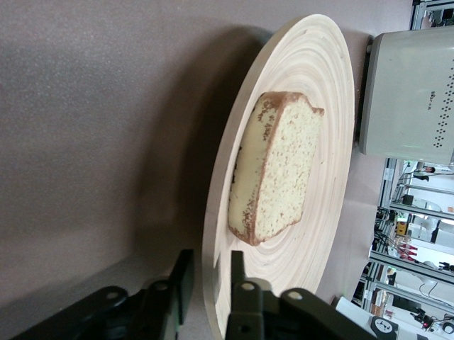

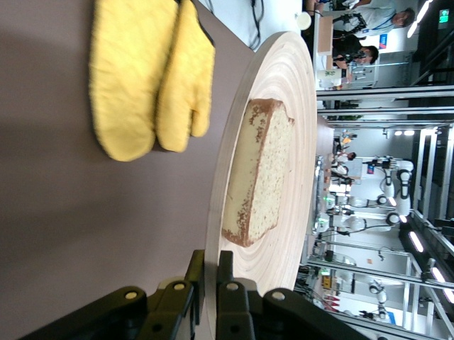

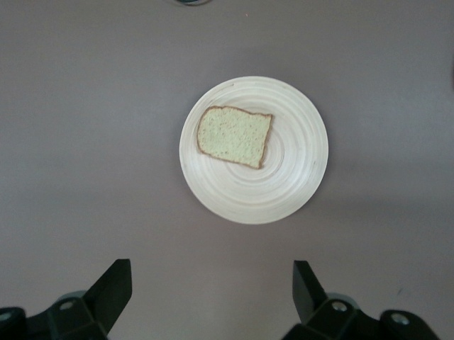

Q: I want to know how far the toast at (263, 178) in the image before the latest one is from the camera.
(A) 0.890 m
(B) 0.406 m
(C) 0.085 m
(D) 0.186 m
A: (D)
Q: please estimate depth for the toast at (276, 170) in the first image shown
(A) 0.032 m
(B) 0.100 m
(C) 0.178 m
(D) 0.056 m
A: (C)
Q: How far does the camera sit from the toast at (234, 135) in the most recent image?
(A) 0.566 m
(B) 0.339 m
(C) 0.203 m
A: (A)
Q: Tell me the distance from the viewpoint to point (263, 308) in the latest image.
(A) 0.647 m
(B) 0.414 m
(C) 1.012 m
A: (A)
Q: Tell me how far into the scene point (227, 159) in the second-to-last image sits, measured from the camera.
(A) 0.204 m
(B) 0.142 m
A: (B)
